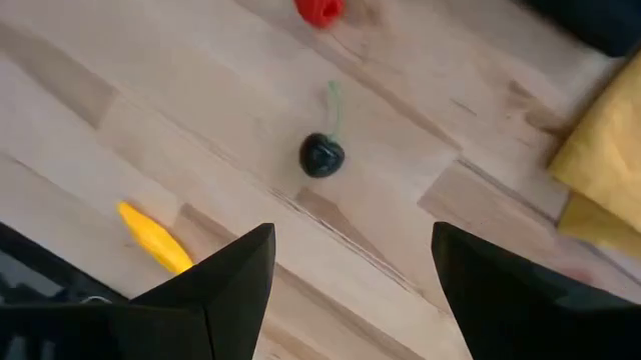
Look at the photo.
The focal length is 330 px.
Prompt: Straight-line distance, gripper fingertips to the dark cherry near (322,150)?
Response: 3.1 inches in a straight line.

